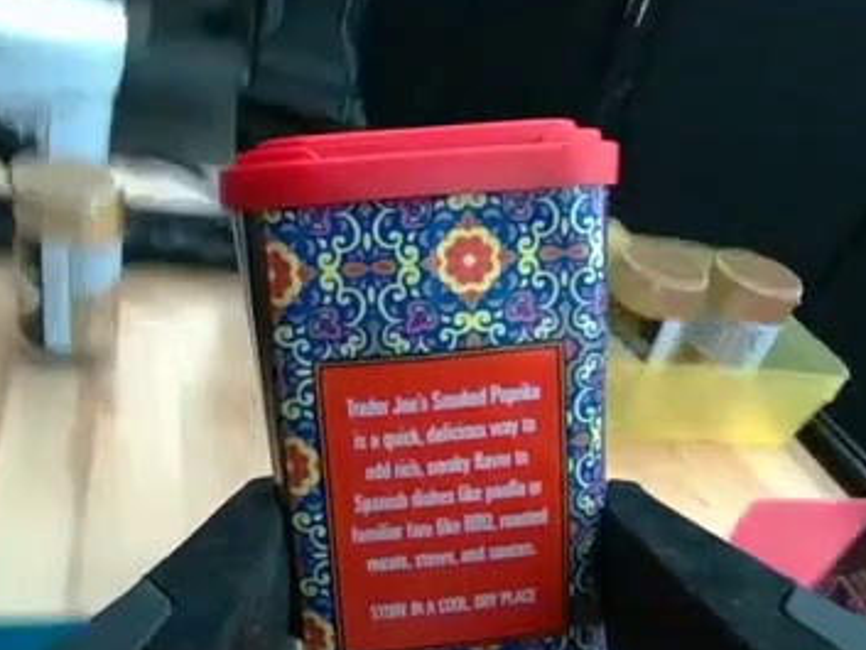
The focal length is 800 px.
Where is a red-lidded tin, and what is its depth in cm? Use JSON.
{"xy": [425, 430], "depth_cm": 9.1}
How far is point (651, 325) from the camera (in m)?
0.502
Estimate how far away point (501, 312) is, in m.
0.090
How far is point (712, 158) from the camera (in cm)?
130.9
